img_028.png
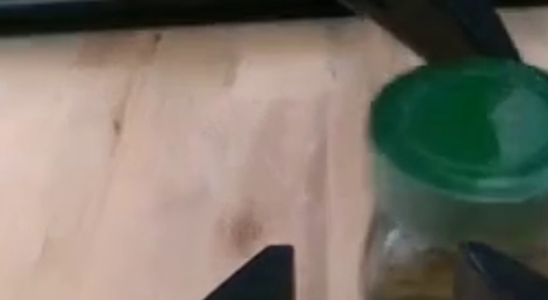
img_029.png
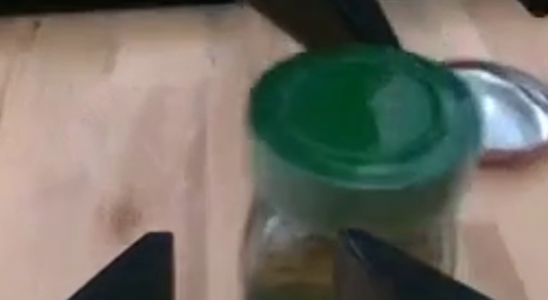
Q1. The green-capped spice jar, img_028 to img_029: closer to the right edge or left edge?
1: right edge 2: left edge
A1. 2

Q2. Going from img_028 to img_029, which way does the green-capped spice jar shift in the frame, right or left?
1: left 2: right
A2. 1

